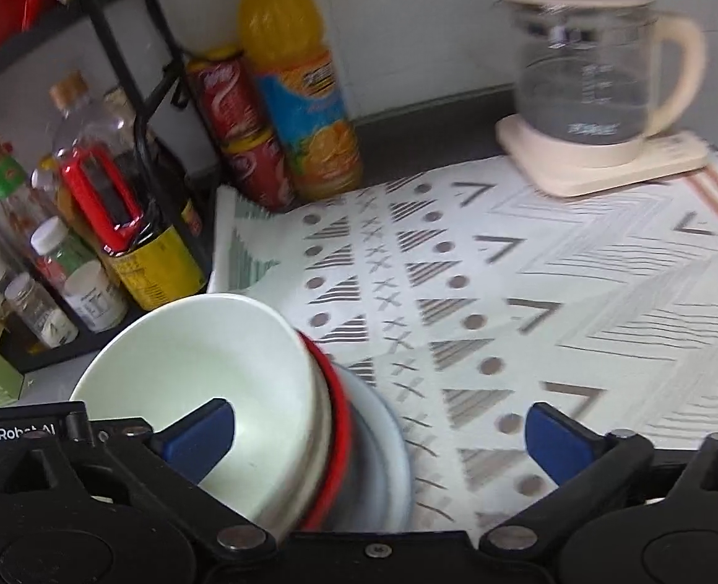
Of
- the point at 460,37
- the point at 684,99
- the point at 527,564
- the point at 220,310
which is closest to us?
the point at 527,564

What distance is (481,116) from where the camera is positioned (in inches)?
20.51

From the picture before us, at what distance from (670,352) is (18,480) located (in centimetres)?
36.3

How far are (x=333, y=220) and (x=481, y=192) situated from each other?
15.5cm

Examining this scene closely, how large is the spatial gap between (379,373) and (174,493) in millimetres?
271

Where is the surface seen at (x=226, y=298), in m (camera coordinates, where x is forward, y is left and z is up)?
(0.231, 0.069, -0.003)

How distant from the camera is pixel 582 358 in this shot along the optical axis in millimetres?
297

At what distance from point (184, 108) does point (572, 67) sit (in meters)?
0.390

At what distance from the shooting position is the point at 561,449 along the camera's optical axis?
0.106m

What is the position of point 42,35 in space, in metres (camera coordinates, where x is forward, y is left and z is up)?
(0.242, 0.239, 0.190)

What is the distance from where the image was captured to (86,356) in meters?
0.439

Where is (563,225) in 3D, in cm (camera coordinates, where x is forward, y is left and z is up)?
(39.1, -18.8, 6.2)

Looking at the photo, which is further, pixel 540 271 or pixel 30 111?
pixel 30 111

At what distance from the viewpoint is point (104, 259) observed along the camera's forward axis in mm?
415

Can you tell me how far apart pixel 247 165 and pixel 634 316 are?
40.2cm

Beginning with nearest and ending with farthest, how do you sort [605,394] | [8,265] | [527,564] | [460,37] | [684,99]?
[527,564] → [605,394] → [684,99] → [8,265] → [460,37]

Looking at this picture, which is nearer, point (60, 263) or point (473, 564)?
point (473, 564)

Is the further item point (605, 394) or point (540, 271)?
point (540, 271)

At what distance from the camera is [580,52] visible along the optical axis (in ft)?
1.061

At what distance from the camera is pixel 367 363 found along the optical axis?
34.3 centimetres

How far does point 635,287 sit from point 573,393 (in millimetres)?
115

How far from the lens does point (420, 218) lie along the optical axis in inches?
17.45

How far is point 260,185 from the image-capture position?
1.619 ft
